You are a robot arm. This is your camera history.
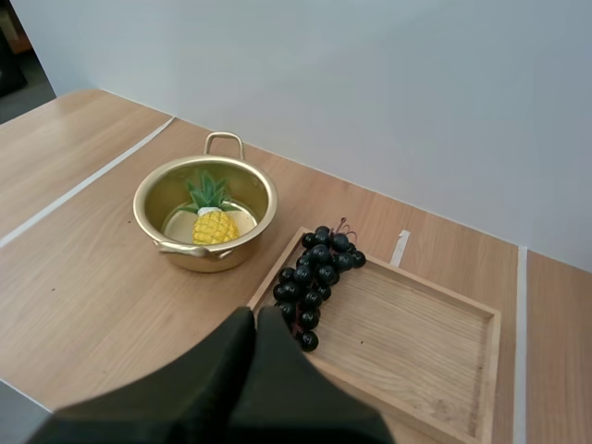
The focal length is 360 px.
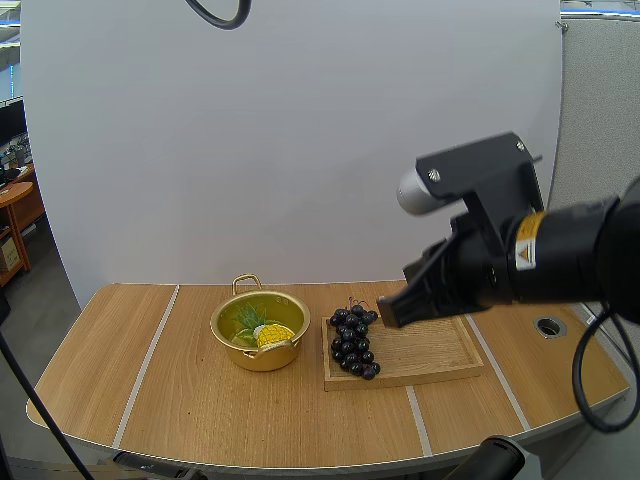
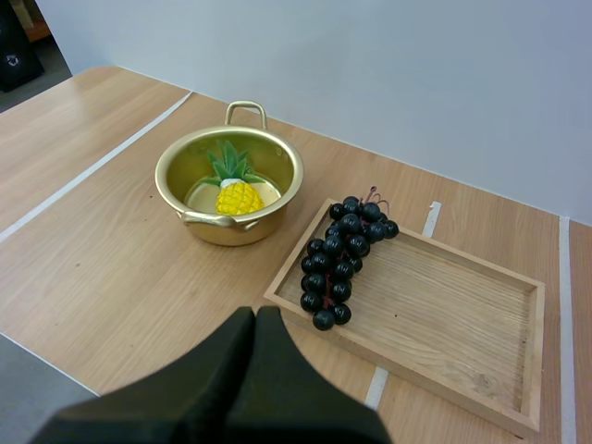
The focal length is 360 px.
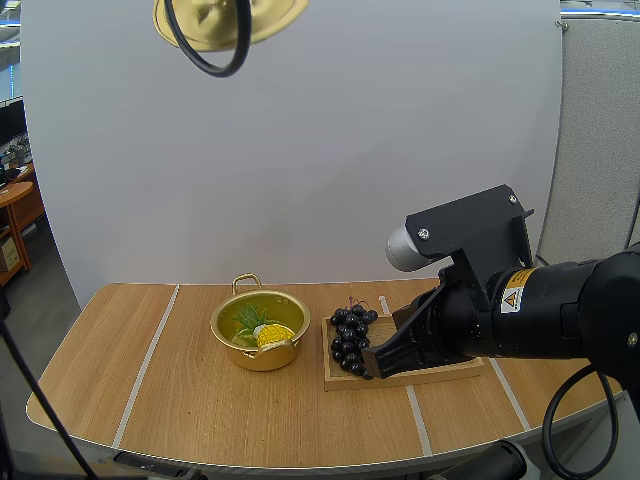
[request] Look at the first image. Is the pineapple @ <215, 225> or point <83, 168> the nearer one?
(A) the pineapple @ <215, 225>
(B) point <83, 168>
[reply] (A) the pineapple @ <215, 225>
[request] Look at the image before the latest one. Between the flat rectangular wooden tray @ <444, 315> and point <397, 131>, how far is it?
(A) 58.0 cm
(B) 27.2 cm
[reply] (B) 27.2 cm
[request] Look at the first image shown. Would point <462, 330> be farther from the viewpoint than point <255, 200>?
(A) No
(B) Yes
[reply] (A) No
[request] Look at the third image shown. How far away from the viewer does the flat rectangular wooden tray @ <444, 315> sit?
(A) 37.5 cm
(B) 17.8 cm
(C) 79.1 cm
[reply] (A) 37.5 cm
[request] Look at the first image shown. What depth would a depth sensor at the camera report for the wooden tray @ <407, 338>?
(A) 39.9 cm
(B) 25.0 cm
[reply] (A) 39.9 cm
